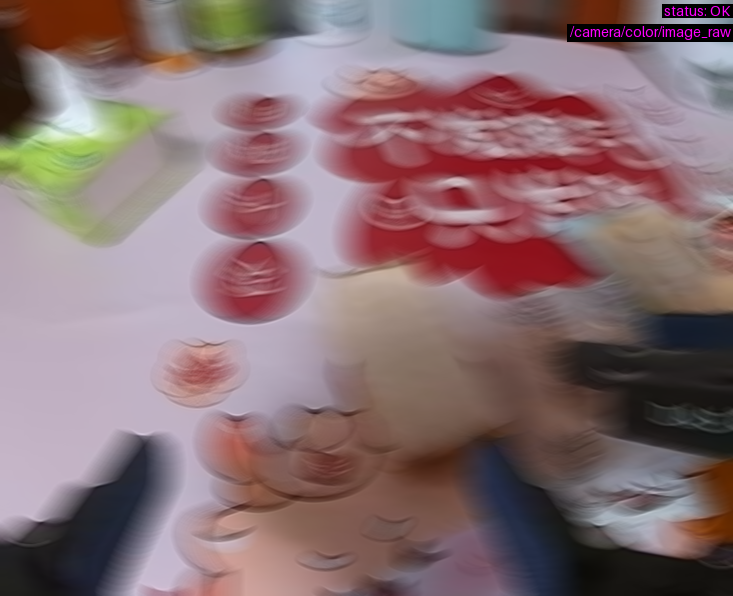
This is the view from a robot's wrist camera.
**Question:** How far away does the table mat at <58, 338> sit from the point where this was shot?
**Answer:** 0.247 m.

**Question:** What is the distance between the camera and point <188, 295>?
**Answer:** 0.268 m.

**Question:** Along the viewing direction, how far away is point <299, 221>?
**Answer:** 0.304 m.

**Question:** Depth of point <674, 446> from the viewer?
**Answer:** 0.107 m.

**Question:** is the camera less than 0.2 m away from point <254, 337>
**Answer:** No.

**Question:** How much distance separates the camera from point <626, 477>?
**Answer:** 0.182 m.

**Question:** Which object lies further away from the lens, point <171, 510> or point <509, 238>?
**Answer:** Point <509, 238>.

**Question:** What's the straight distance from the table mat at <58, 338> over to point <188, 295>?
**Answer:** 0.097 m.

